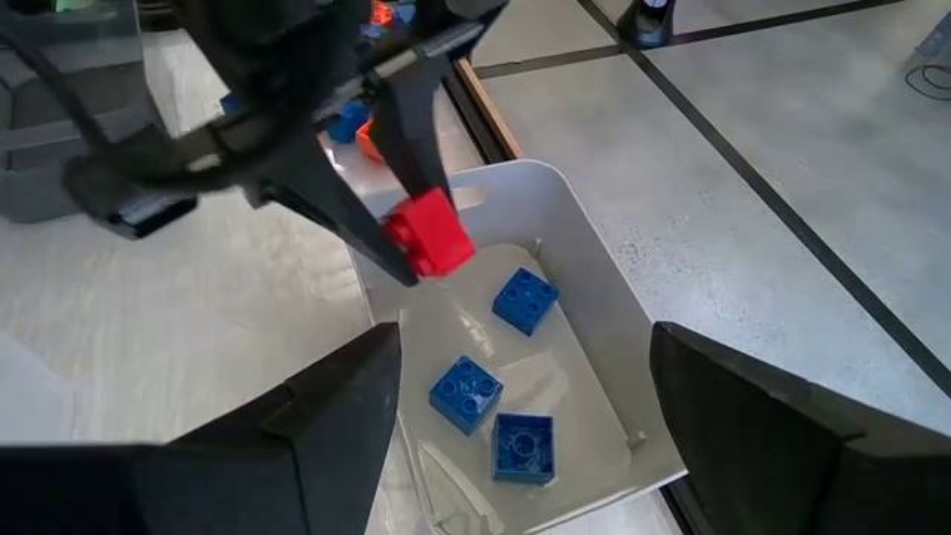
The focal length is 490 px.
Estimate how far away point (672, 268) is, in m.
1.375
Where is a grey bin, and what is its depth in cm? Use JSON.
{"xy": [61, 34], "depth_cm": 43.1}
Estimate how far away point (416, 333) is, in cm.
31.9
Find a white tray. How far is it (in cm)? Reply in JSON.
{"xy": [572, 372], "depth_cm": 31.0}
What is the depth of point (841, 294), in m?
1.362
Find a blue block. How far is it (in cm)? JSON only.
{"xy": [467, 391], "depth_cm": 27.9}
